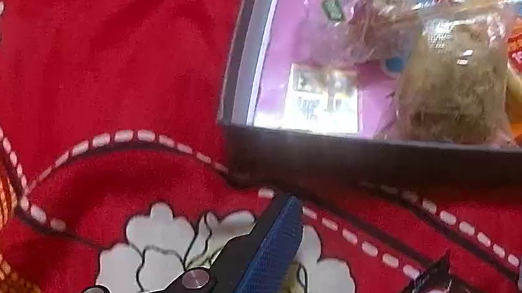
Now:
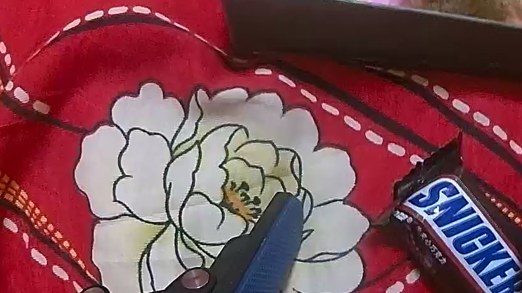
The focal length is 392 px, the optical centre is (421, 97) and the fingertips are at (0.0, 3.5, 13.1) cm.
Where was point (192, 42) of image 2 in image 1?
[196, 168]
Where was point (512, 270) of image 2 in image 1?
out of view
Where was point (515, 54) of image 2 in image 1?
[498, 167]
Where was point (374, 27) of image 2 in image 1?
[368, 155]
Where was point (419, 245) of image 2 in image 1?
out of view
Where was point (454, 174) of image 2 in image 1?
[443, 287]
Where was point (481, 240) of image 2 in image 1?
out of view
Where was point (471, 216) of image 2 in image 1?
out of view
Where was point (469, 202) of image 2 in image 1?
out of view
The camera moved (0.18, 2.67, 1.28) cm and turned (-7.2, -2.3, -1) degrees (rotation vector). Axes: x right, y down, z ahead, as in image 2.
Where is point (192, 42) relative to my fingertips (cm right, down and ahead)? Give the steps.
In image 1: (196, 168)
Lens distortion: too large to triangulate
Estimated depth ≈ 11.9 cm
Right of the camera ≈ -8.0 cm
Down from the camera ≈ -1.9 cm
From the fingertips = (right, down, depth) - fingertips = (-8.0, -1.9, 11.9) - (0.0, 3.5, 13.1) = (-8.0, -5.4, -1.2) cm
If I closed now, would that point be between the fingertips? no
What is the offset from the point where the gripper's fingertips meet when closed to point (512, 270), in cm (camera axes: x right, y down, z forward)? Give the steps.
In image 1: out of view, so can't triangulate
Estimated depth ≈ 11.4 cm
Right of the camera ≈ 2.9 cm
Down from the camera ≈ 5.5 cm
From the fingertips = (right, down, depth) - fingertips = (2.9, 5.5, 11.4) - (0.0, 3.5, 13.1) = (2.9, 2.0, -1.7) cm
If I closed now, would that point be between the fingertips? maybe
